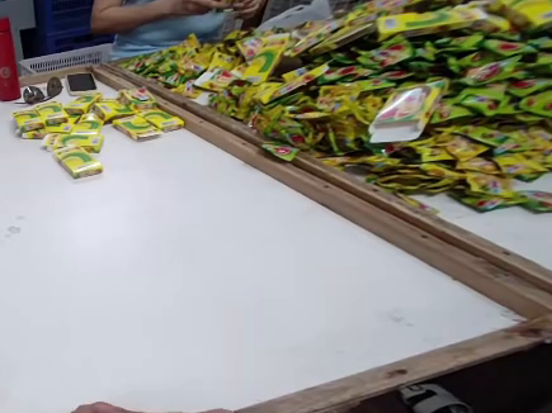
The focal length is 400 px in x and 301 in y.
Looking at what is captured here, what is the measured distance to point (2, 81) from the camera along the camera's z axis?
3.027 ft

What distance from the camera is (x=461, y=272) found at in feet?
2.135

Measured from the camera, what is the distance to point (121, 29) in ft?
4.121

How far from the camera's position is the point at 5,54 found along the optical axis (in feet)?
2.903

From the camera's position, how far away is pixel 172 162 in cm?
78.0

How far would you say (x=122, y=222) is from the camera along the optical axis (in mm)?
600

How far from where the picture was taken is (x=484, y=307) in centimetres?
63.1

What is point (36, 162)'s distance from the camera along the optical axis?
70.9 cm
